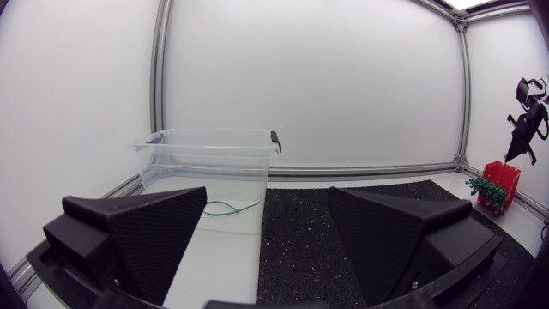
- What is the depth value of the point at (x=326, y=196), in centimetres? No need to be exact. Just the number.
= 47
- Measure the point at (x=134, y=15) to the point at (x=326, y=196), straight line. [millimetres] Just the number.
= 755
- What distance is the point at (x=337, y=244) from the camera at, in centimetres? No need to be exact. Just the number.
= 29
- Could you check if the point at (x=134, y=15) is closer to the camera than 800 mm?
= yes
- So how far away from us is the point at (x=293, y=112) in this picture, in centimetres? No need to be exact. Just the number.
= 60
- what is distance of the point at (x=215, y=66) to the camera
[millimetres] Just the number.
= 580
